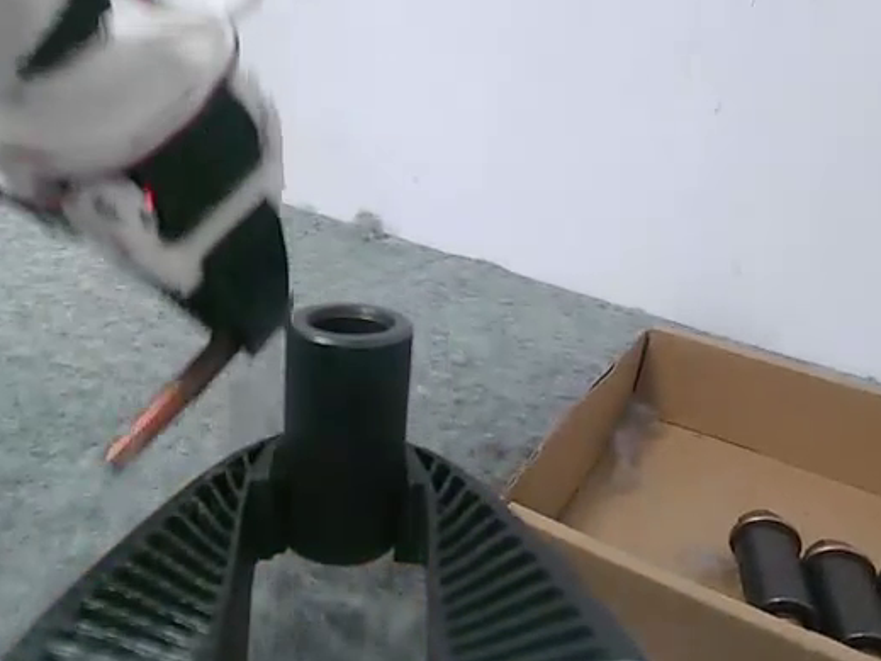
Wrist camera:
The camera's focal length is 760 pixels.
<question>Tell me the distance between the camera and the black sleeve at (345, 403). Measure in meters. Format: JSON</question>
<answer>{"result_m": 0.108}</answer>
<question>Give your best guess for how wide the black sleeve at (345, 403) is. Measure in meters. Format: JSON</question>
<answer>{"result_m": 0.018}</answer>
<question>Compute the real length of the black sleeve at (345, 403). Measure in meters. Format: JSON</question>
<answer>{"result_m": 0.039}</answer>
